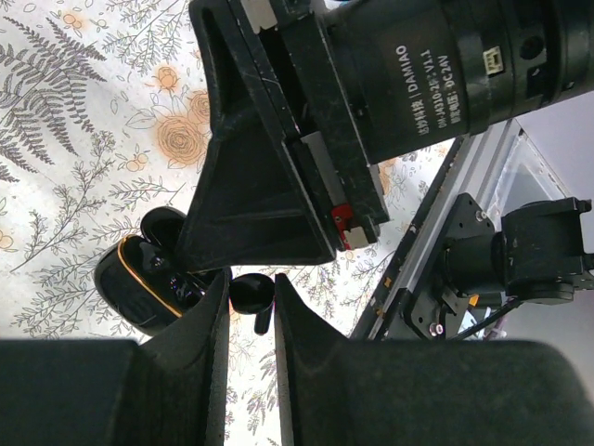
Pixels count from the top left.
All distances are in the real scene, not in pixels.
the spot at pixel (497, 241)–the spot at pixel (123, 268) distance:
377 millimetres
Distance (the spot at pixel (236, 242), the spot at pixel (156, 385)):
130 millimetres
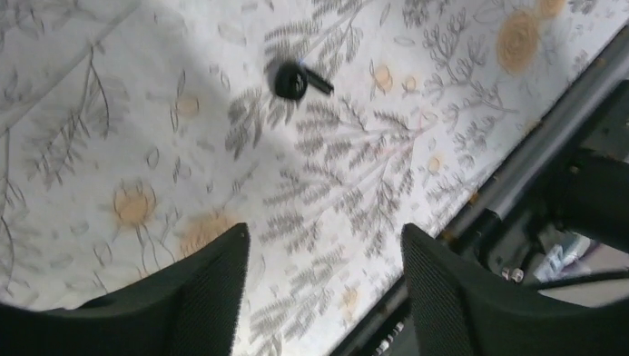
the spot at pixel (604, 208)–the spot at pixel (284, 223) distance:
227 millimetres
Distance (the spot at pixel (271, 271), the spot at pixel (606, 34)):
303 millimetres
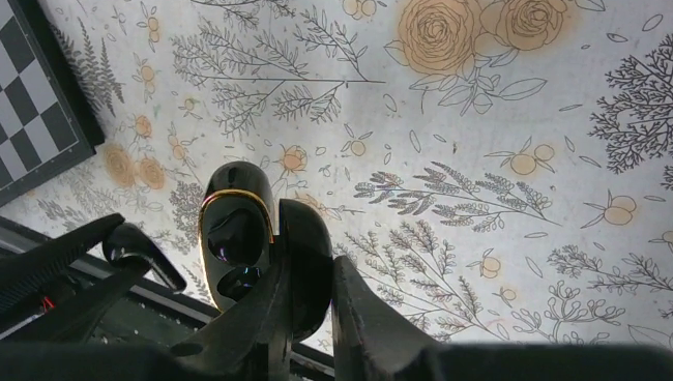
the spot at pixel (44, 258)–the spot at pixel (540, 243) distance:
221 millimetres
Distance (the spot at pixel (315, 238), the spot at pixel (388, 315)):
43 millimetres
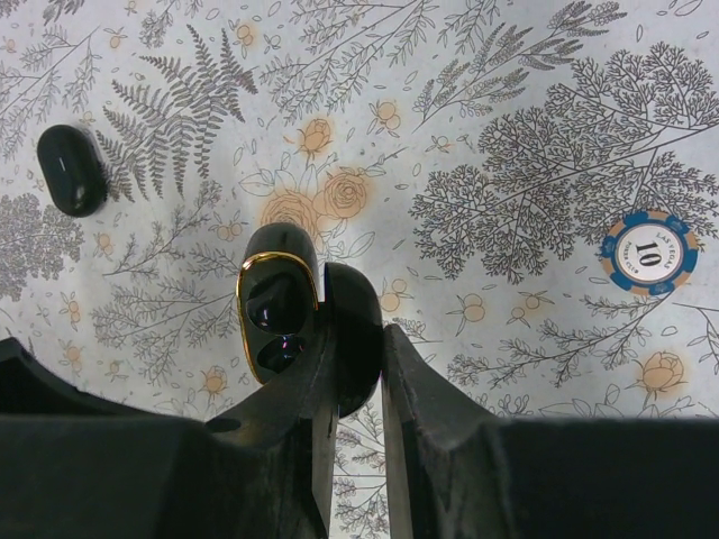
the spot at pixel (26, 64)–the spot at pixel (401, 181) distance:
316 millimetres
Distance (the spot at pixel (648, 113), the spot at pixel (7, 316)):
473 millimetres
